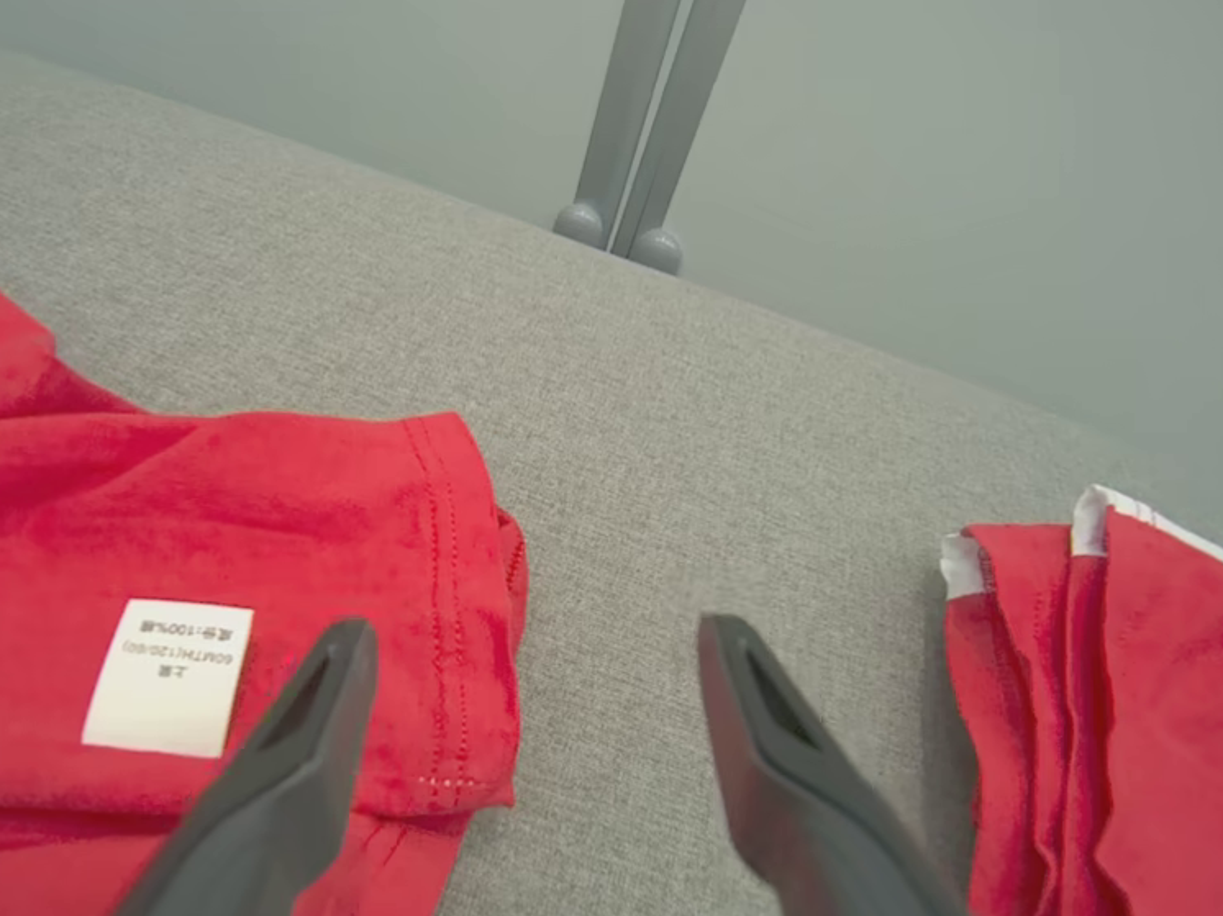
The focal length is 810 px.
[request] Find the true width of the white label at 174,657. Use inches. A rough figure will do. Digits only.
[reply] 1
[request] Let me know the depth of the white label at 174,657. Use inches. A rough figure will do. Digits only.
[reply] 6
